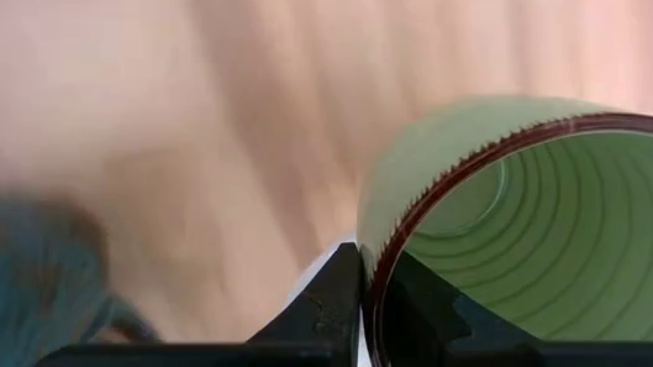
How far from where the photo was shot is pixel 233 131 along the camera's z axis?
197mm

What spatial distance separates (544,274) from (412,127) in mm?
91

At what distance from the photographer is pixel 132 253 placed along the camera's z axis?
21.3 cm

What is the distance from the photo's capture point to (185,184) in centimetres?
20.3

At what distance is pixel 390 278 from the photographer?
8.6 cm

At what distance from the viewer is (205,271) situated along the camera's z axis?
21.7 centimetres

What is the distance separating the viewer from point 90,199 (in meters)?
0.204

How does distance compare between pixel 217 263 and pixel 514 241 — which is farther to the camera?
pixel 217 263

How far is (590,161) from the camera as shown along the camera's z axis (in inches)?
4.70

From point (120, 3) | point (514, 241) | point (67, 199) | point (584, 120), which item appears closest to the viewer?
point (584, 120)

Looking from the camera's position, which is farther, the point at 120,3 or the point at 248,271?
the point at 248,271

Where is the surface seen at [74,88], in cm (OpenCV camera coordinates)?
(-11.7, -4.4, 18.8)

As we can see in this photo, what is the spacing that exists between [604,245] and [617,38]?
12.9 cm

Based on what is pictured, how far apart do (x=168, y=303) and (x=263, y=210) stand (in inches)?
3.03

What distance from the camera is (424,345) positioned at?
0.225 feet

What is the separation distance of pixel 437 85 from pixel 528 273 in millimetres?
101

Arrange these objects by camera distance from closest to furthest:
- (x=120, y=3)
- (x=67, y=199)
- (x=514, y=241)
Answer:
(x=514, y=241) → (x=120, y=3) → (x=67, y=199)

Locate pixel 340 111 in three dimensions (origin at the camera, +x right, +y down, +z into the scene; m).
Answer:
(0.007, -0.035, 0.196)

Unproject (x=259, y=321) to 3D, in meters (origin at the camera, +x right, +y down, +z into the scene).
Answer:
(-0.038, 0.079, 0.227)

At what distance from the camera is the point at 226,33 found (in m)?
0.184

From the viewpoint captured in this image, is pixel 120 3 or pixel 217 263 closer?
pixel 120 3

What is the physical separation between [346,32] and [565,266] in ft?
0.434

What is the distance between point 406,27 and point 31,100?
17.9 centimetres
